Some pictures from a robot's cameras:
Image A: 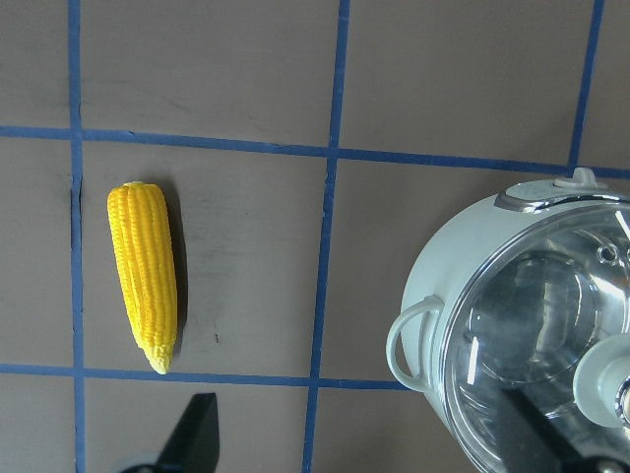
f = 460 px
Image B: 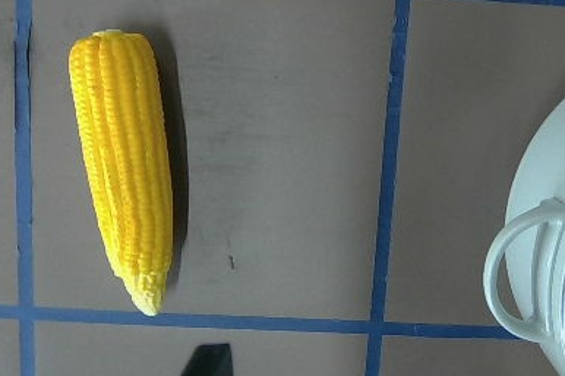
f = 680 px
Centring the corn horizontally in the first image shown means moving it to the right.
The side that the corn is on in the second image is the left.
